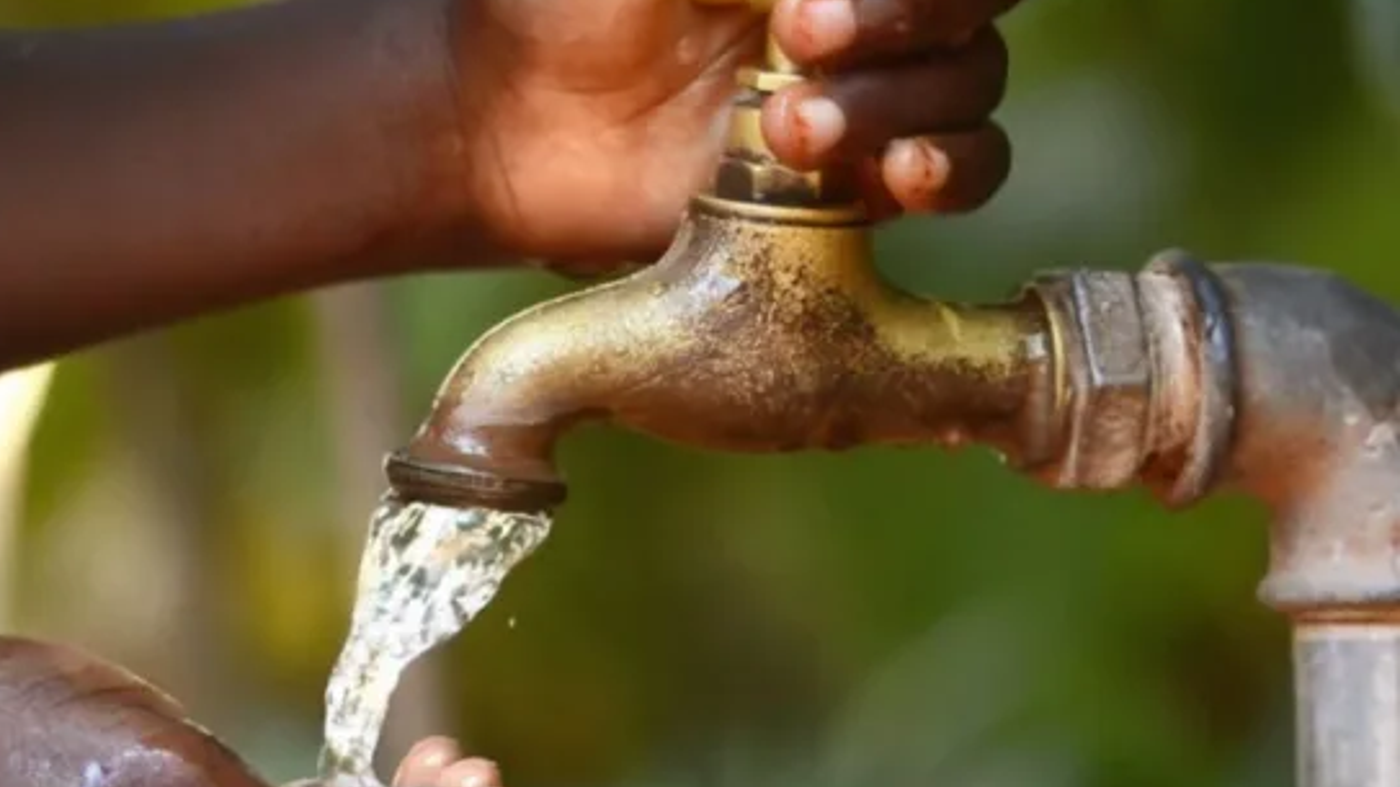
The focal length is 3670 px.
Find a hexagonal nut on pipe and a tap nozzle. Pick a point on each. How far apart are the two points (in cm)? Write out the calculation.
Hexagonal nut on pipe: at (1102, 375), depth ≈ 50.8 cm
Tap nozzle: at (738, 331), depth ≈ 50.6 cm
Difference in the image plane ≈ 5.1 cm
Depth difference = 50.8 − 50.6 = 0.2 cm
Total distance = √(difference in the image plane² + depth difference²) = √(5.1² + 0.2²) = 5.1 cm
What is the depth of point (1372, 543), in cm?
50.9
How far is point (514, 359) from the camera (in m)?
0.505
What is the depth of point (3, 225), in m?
0.632
